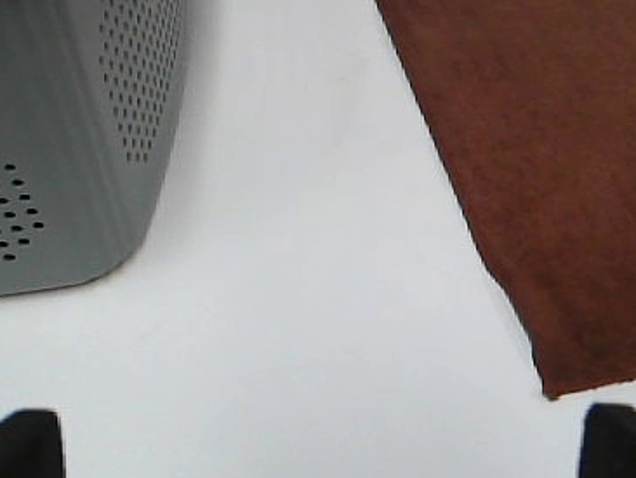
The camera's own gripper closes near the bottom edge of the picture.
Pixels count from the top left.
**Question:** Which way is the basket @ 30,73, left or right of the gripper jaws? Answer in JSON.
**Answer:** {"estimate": "left"}

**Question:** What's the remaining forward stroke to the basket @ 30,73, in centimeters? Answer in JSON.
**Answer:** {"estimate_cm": 25.7}

